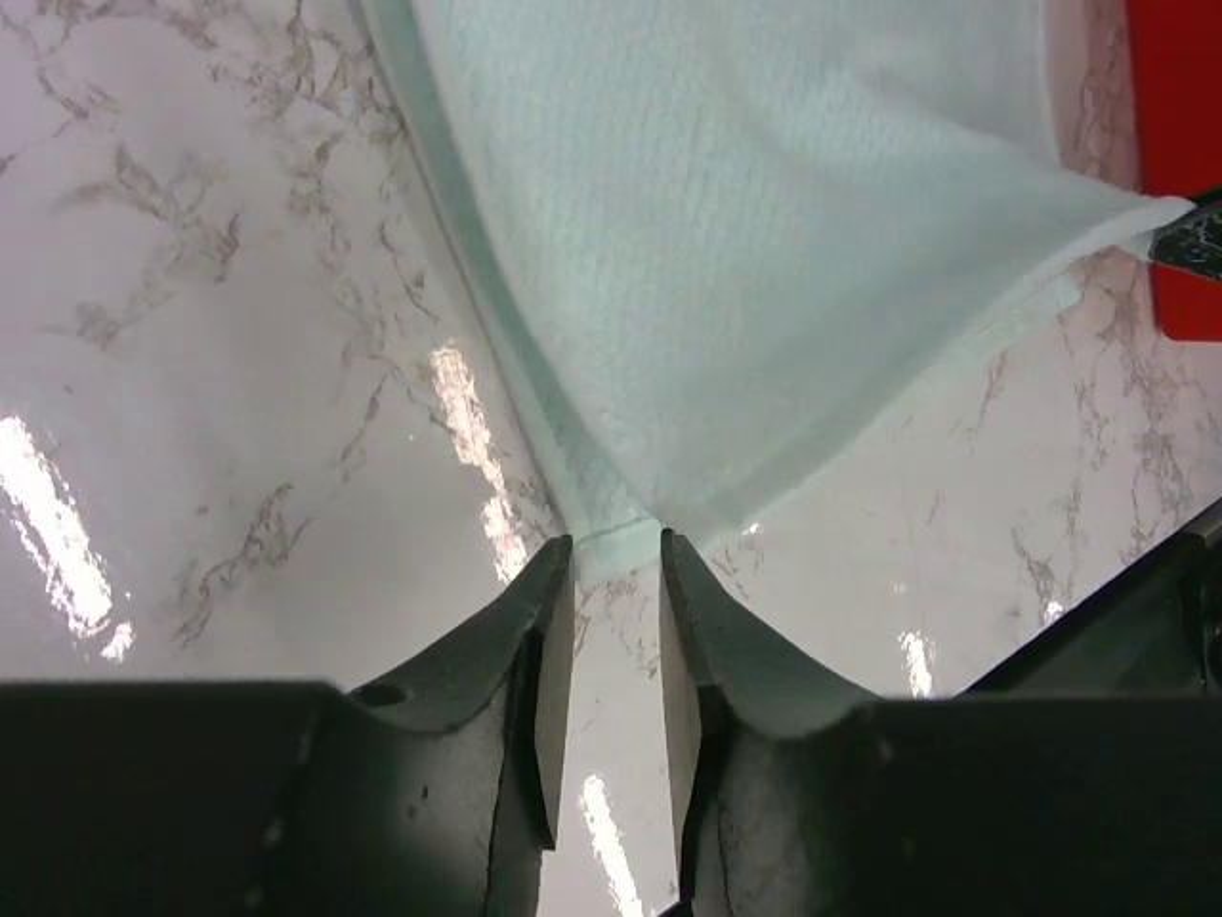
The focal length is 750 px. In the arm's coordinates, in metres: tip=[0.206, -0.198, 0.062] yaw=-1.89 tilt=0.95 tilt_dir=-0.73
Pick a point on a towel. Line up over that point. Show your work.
Towel: at (745, 224)
Where the gripper would land: (519, 527)
Error right in the picture ≈ 0.062 m
Error up in the picture ≈ 0.083 m
Picture right, in the arm's axes = (cos(yaw), sin(yaw)) = (cos(-1.89), sin(-1.89)) = (-0.314, -0.949)
Picture up, in the arm's axes = (-sin(yaw), cos(yaw)) = (0.949, -0.314)
Move = error right · picture right + error up · picture up = 0.062 · (-0.314, -0.949) + 0.083 · (0.949, -0.314) = (0.059, -0.085) m
Target = tip + move = (0.206, -0.198) + (0.059, -0.085) = (0.265, -0.283) m
Length of the move = √(0.059² + (-0.085)²) = 0.103 m
Lined up before the move (within 0.02 m)? 0.103 ≥ 0.02, so no
